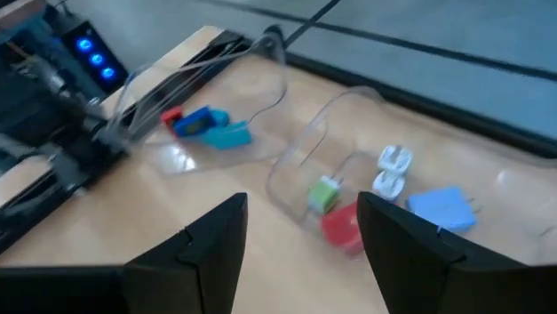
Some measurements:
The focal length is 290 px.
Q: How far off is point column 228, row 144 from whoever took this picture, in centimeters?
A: It's 45.8 centimeters away.
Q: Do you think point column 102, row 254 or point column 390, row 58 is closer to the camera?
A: The closer one is point column 102, row 254.
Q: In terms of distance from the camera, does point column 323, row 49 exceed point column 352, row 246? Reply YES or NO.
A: YES
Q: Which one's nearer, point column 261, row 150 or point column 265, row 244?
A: Point column 265, row 244, I think.
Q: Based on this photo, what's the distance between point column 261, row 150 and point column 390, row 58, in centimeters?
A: About 161.0 centimeters, straight-line.
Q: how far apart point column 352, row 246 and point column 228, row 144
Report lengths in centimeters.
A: ~24.5 centimeters
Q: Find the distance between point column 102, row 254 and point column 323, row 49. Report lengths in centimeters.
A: Approximately 186.7 centimeters.
